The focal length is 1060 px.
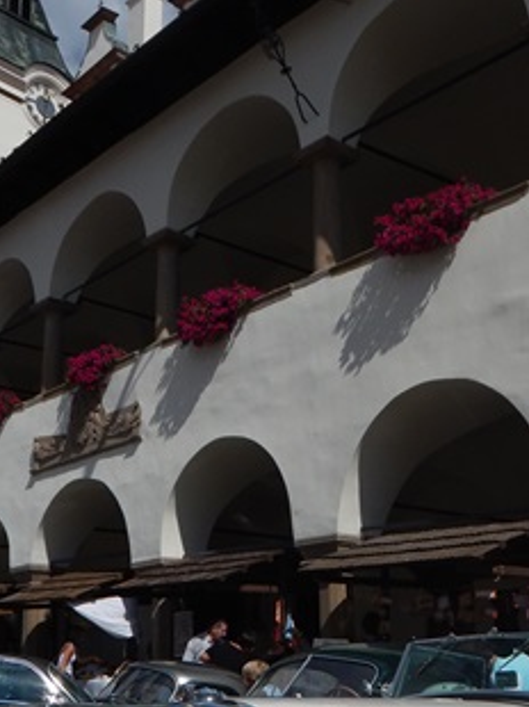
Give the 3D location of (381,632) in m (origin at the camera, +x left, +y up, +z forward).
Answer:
(-1.40, -3.33, 12.39)

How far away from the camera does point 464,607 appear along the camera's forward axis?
11.2 m

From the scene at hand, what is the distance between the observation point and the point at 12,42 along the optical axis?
3625 centimetres

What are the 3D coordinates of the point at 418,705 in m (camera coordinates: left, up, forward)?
(-0.61, -1.39, 4.06)

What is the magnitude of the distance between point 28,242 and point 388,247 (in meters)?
9.82

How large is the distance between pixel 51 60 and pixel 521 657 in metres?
35.6

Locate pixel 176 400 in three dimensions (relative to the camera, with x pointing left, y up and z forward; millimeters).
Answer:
(1211, -656, 14763)

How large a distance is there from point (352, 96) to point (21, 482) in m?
8.80

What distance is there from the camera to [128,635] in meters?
14.5

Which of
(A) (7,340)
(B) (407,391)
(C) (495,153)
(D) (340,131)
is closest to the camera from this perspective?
(B) (407,391)

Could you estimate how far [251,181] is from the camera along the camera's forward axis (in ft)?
61.6

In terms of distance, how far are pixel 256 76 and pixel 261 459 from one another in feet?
17.0

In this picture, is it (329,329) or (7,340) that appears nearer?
(329,329)

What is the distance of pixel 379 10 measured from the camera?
12915 millimetres

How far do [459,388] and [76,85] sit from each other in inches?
802

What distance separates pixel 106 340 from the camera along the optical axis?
23.8m

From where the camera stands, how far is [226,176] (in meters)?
16.4

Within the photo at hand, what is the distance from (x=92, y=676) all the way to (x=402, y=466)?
5.15 metres

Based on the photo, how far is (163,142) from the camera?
16.4m

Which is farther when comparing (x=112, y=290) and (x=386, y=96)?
(x=112, y=290)

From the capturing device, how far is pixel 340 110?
13325 mm

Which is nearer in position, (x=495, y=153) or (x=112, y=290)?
(x=495, y=153)

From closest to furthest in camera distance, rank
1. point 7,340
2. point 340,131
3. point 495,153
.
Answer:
point 340,131 → point 495,153 → point 7,340
